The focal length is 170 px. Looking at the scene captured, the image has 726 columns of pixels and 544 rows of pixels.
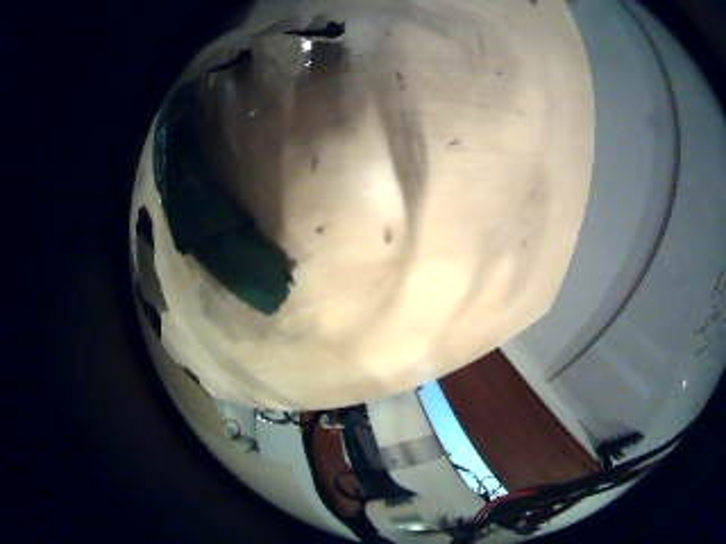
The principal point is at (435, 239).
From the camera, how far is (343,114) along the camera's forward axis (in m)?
0.056

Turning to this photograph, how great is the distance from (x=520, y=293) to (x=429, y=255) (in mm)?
141

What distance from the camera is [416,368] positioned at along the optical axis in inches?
6.62

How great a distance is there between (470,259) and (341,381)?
0.187 metres

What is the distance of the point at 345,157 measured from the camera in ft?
0.213

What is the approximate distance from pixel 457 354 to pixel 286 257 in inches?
8.30

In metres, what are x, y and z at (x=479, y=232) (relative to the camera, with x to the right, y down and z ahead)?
(0.030, -0.005, 0.114)

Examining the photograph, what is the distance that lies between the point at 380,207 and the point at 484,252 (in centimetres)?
8.2

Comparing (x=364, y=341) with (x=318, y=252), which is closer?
(x=318, y=252)

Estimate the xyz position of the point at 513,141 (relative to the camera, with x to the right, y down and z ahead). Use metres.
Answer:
(0.050, -0.063, 0.094)

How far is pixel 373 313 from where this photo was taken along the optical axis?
108 mm

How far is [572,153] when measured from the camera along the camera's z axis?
0.124m

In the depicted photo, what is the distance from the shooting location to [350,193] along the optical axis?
73mm

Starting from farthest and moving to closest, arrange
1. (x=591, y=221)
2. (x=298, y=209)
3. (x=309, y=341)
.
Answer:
(x=591, y=221)
(x=309, y=341)
(x=298, y=209)

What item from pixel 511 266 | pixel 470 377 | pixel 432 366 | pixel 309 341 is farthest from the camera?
pixel 470 377

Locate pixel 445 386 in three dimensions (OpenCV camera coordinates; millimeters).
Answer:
(78, 1169, 1083)

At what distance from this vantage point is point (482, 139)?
0.086 m

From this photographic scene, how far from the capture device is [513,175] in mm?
106

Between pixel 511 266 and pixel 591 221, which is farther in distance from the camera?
pixel 591 221

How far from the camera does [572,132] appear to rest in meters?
0.114

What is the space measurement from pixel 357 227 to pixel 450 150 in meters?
0.062

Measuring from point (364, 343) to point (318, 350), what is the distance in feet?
0.127

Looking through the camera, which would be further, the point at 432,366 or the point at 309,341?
the point at 432,366
